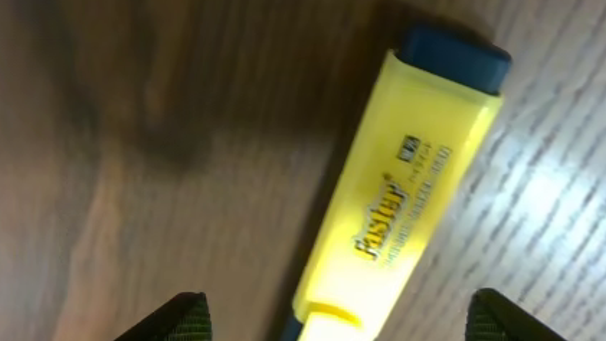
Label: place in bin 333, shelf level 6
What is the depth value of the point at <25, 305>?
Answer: 16.4 cm
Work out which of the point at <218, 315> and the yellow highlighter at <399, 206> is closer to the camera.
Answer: The yellow highlighter at <399, 206>
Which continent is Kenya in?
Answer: Kenya is in Africa.
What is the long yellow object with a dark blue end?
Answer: It looks like a highlighter pen.
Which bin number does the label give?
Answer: Bin 333
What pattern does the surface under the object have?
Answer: Streaky wood grain
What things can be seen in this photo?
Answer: A yellow pen-like object, a brown wooden-looking surface and the dark tips of a gripper are in view.
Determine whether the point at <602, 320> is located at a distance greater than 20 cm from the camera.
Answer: No
